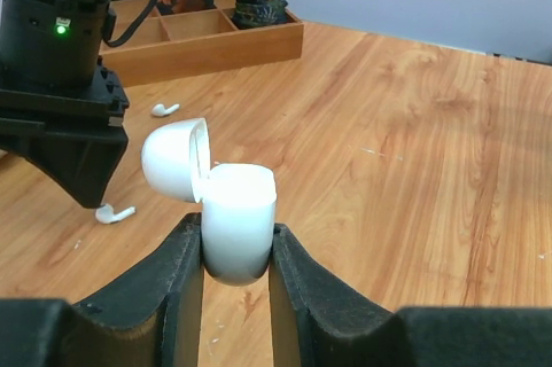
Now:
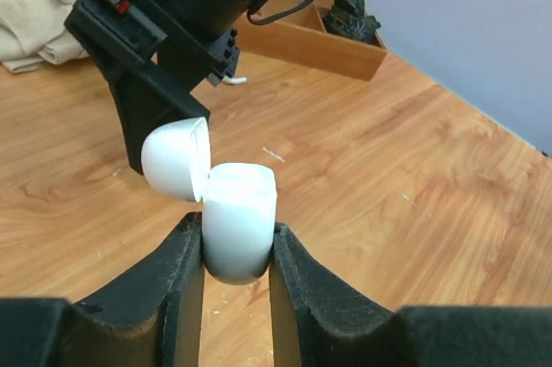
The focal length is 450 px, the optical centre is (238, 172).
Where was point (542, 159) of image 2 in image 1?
[494, 61]
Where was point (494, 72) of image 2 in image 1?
[416, 0]
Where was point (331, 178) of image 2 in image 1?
[290, 163]
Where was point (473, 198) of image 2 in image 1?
[438, 125]
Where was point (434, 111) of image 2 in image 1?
[373, 59]
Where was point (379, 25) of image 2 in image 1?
[286, 3]
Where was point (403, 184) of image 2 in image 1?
[364, 139]
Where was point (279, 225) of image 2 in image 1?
on the gripper
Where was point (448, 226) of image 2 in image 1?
[422, 161]
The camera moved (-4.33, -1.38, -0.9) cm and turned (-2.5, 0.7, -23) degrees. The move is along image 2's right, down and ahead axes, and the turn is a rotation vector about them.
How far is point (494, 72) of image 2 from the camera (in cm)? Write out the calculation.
Same point in image 1: (416, 0)
Lens distortion: small
With the camera's turn undone = (416, 0) rotated by (2.5, -0.7, 23) degrees = (470, 62)
Disparity in x = 470 - 494 = -24 px
Pixels from centre = 470 - 238 = 232 px
Depth = (focal length * move right - pixels from centre * move ahead) / disparity = (450 * (-4.33) - 232 * (-0.9)) / (-24) = (-1948.5 - (-208.8)) / (-24) = -1739.7 / (-24) = 72.5 cm
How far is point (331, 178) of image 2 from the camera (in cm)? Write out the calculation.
Same point in image 1: (290, 163)
Lens distortion: small
With the camera's turn undone = (290, 163) rotated by (2.5, -0.7, 23) degrees = (288, 164)
Disparity in x = 288 - 331 = -43 px
Pixels from centre = 288 - 238 = 50 px
Depth = (focal length * move right - pixels from centre * move ahead) / disparity = (450 * (-4.33) - 50 * (-0.9)) / (-43) = (-1948.5 - (-45)) / (-43) = -1903.5 / (-43) = 44.3 cm
